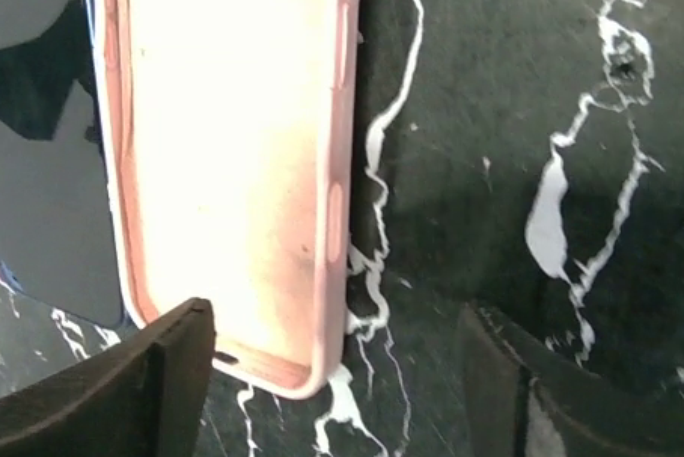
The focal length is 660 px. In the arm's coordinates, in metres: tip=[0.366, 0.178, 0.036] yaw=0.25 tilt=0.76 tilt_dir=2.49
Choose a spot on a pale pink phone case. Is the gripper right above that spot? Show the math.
Pale pink phone case: pixel (231, 134)
Going straight down, the gripper lands at: (378, 283)
Offset right in the picture ≈ -0.041 m
Offset up in the picture ≈ 0.036 m
Picture right, in the arm's axes = (cos(yaw), sin(yaw)) = (cos(0.25), sin(0.25)) = (0.969, 0.247)
Picture up, in the arm's axes = (-sin(yaw), cos(yaw)) = (-0.247, 0.969)
Move = offset right × picture right + offset up × picture up = -0.041 × (0.969, 0.247) + 0.036 × (-0.247, 0.969) = (-0.049, 0.025) m
Goal = tip + move = (0.366, 0.178) + (-0.049, 0.025) = (0.317, 0.203) m
Distance to move = √((-0.049)² + 0.025²) = 0.055 m
Lined up (within 0.02 m)? 0.055 ≥ 0.02, so no
